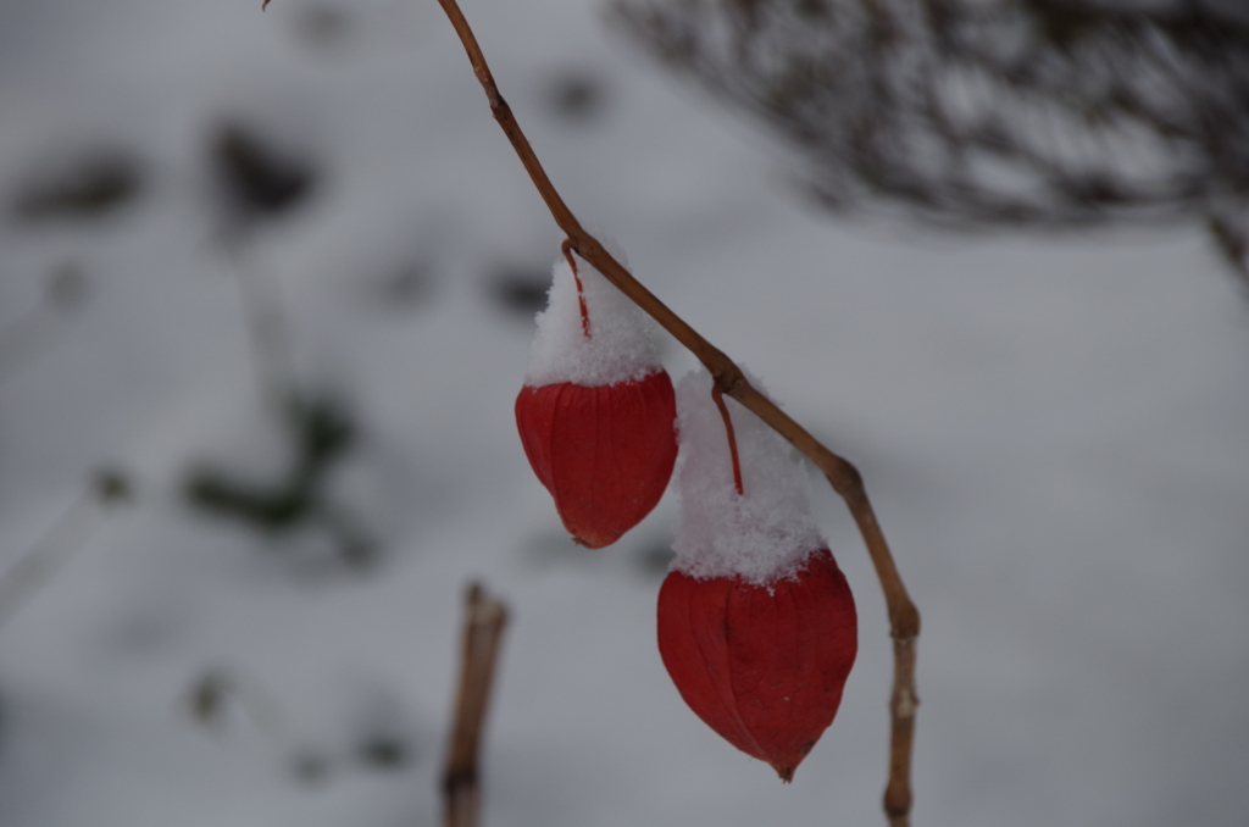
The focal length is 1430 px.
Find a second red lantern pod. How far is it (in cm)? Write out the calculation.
Location: (751, 588)
Edge pixels: (704, 371), (786, 780)
Size in pixels = √((786 - 704)² + (780 - 371)²) = 417 px
Actual size ≈ 8.3 cm
Depth = focal length · actual size / size in pixels = 1430 · 8.3 / 417 = 28.5 cm
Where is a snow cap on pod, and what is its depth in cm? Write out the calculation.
Location: (732, 516)
Edge pixels: (694, 371), (770, 586)
Size in pixels = √((770 - 694)² + (586 - 371)²) = 228 px
Actual size ≈ 4.7 cm
Depth = focal length · actual size / size in pixels = 1430 · 4.7 / 228 = 29.5 cm
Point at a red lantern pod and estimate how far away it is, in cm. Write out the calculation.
Location: (595, 408)
Edge pixels: (566, 243), (611, 543)
Size in pixels = √((611 - 566)² + (543 - 243)²) = 303 px
Actual size ≈ 5.9 cm
Depth = focal length · actual size / size in pixels = 1430 · 5.9 / 303 = 27.8 cm
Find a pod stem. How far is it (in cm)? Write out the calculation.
Location: (731, 437)
Edge pixels: (717, 388), (743, 495)
Size in pixels = √((743 - 717)² + (495 - 388)²) = 110 px
Actual size ≈ 2.1 cm
Depth = focal length · actual size / size in pixels = 1430 · 2.1 / 110 = 27.3 cm
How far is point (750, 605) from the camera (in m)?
0.28
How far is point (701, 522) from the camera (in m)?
0.29
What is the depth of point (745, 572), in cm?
28.2
